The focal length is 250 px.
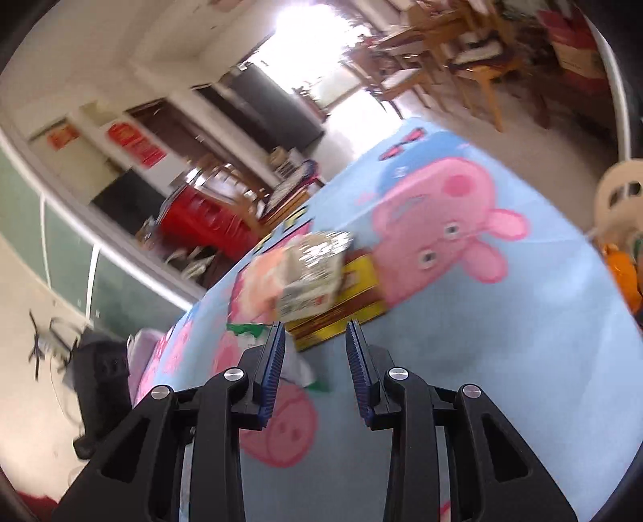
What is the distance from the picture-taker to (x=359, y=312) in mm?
195

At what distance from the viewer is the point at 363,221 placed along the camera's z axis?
0.286 meters

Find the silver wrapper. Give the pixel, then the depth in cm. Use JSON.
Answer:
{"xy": [313, 276], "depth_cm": 22.5}

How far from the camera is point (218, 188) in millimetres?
1391

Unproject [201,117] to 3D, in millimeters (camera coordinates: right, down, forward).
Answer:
(-1463, -1968, 2501)

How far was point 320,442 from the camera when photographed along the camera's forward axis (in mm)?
167

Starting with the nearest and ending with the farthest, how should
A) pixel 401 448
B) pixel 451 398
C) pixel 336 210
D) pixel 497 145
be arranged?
pixel 401 448 → pixel 451 398 → pixel 336 210 → pixel 497 145

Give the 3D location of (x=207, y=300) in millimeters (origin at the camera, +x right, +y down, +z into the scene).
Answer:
(-263, 75, 565)

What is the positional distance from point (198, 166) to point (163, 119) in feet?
6.393

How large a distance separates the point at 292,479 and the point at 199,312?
487 millimetres

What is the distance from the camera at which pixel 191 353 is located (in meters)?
0.460

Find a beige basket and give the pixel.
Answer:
(618, 192)

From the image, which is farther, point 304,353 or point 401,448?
point 304,353

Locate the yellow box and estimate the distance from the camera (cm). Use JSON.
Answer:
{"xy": [354, 297], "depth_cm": 19.5}

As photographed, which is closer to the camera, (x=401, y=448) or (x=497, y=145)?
(x=401, y=448)

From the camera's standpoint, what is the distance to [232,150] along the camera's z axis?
9.192ft

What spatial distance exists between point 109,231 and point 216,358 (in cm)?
49.6

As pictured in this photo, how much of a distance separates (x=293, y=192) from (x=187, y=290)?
0.821 meters

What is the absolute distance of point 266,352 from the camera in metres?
0.092

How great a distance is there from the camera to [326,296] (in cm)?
20.1
